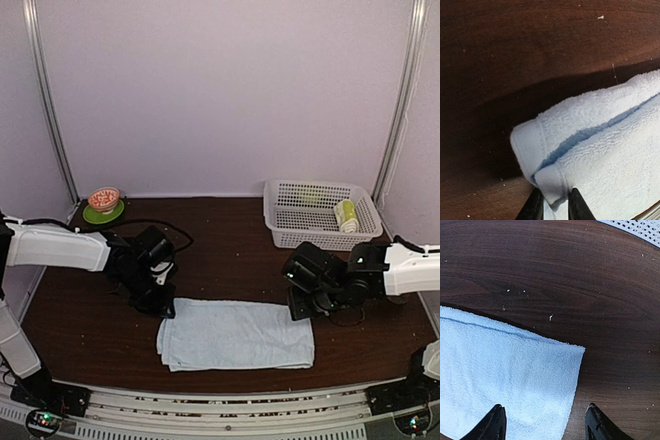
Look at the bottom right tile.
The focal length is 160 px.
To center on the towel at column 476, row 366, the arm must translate left.
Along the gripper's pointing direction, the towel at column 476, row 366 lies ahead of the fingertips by 3 in.
